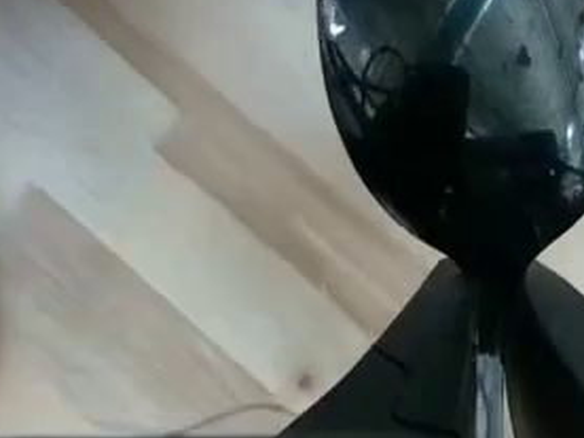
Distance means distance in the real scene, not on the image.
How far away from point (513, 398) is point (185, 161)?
128 millimetres

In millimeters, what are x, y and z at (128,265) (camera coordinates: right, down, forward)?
(-44, 13, 208)

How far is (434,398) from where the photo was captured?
0.208 feet

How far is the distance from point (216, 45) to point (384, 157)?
0.109 m

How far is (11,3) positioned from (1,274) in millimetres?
76

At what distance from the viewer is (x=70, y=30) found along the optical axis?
0.653ft

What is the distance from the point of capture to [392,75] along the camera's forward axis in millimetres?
89

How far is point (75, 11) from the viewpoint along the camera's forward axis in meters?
0.198

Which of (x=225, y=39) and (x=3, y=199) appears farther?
(x=3, y=199)

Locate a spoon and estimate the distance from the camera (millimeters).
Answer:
(477, 32), 85 millimeters

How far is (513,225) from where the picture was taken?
9.1cm

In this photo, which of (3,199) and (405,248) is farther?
(3,199)

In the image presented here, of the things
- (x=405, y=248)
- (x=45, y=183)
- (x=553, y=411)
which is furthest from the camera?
(x=45, y=183)

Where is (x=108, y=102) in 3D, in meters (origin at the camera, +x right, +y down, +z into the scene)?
(-0.048, -0.032, 0.200)

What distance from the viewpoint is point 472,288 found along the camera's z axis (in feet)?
0.302

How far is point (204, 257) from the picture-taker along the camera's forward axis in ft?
0.661

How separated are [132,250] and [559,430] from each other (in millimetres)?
154

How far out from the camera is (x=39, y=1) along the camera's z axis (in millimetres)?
200
